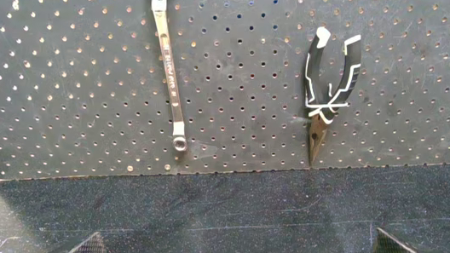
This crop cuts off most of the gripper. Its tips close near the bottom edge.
Operator: Before grasping the pliers located at x=353, y=62, should you move the gripper right?
[A] No
[B] Yes
Robot: [B]
Operator: How far ahead of the fingertips, along the gripper's axis, is the wrench located at x=169, y=71?
[A] 24 cm
[B] 15 cm
[C] 36 cm
Robot: [A]
Operator: In the direction the gripper is pointing, how far off is the pliers located at x=353, y=62?
[A] 41 cm
[B] 12 cm
[C] 22 cm
[D] 6 cm
Robot: [C]
Operator: From the jaws, how far left or right is the wrench located at x=169, y=71?
[A] 9 cm right
[B] 9 cm left
Robot: [B]
Operator: What vertical offset, in the gripper frame, lies between the wrench located at x=169, y=71 and the gripper's approach axis? Round it.
Robot: 1 cm up
